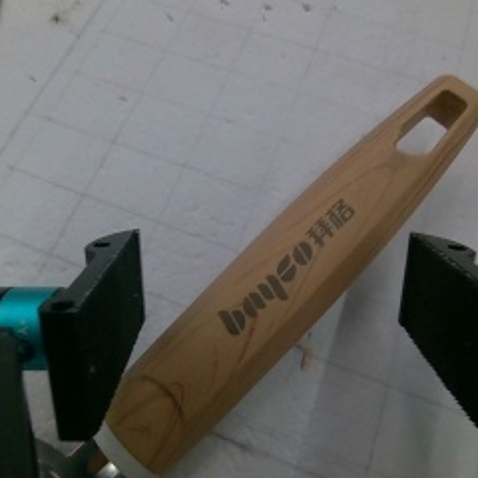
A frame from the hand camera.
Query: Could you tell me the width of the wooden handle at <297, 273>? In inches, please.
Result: about 0.9 inches
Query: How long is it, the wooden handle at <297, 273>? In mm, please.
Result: about 117 millimetres
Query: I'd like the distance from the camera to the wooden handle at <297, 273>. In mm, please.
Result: about 97 millimetres
